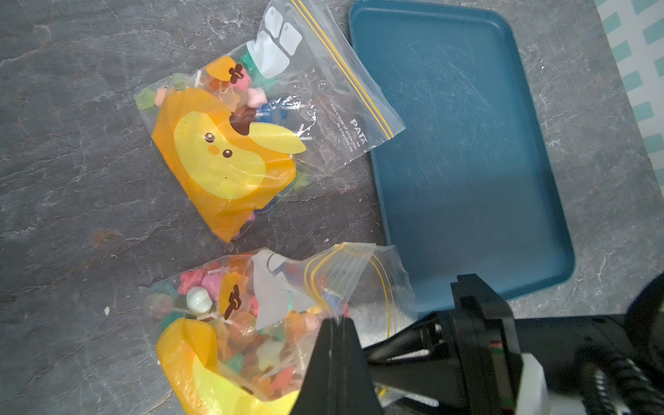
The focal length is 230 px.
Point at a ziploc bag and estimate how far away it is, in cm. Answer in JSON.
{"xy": [282, 110], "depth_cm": 21.8}
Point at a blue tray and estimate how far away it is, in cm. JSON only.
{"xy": [473, 217], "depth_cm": 29.5}
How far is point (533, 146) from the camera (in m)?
0.342
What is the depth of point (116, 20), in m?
0.236
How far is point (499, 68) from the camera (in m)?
0.354
